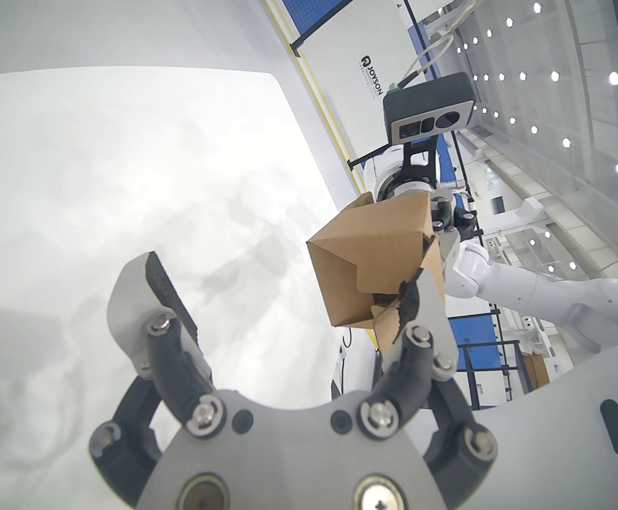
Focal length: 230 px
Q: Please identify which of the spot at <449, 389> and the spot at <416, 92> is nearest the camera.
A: Going with the spot at <449, 389>.
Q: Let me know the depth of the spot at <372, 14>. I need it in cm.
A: 203.7 centimeters from the camera.
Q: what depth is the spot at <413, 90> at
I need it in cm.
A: Estimated at 18.1 centimeters.
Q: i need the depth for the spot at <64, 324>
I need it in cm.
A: Looks like 16.4 centimeters.
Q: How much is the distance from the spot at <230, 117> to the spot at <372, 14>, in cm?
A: Straight line: 279.8 centimeters.
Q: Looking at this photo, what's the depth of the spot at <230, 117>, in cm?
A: The depth is 38.8 centimeters.
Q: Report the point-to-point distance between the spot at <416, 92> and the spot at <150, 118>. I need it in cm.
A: Close to 28.6 centimeters.
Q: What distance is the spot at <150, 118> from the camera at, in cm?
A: About 26.5 centimeters.
